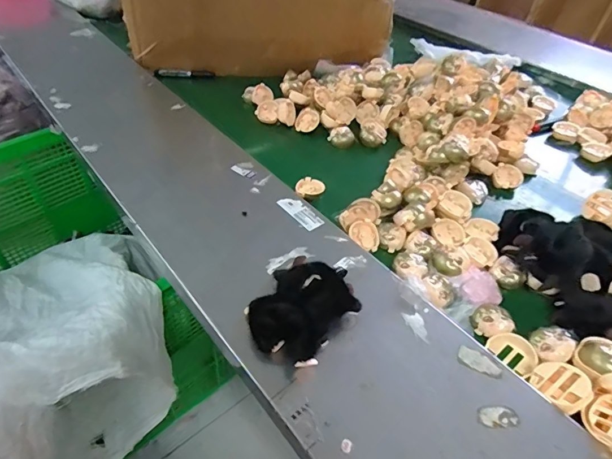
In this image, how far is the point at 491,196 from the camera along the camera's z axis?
2.508 feet

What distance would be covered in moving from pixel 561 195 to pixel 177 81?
0.83 metres

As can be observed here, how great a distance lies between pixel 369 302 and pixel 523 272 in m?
0.23

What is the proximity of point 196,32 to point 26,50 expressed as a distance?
0.40 metres

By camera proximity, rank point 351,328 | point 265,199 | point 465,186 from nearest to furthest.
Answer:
point 351,328, point 265,199, point 465,186

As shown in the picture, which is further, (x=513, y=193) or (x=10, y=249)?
(x=10, y=249)

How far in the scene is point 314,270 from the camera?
0.51 metres

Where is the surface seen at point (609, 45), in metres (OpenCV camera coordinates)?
(1.492, -0.911, 2.217)

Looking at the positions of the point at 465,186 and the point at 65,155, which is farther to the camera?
the point at 65,155

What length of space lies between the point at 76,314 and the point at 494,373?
630 mm

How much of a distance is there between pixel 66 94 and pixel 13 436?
648 mm

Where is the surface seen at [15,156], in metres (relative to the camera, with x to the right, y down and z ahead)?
(-0.727, -0.183, 0.989)

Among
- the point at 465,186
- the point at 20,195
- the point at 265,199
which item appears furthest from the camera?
the point at 20,195

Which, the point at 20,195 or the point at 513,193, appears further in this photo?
the point at 20,195

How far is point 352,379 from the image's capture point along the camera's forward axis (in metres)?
0.47

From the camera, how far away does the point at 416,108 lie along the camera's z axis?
33.61 inches

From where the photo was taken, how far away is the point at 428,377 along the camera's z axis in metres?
0.48

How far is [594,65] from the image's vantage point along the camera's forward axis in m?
1.90

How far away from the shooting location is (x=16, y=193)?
1.04 metres

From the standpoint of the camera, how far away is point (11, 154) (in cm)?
97.8

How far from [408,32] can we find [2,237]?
1.29 meters

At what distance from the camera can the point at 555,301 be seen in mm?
588

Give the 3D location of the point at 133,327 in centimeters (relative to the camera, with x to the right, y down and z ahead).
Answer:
(-28.1, 15.9, 66.0)
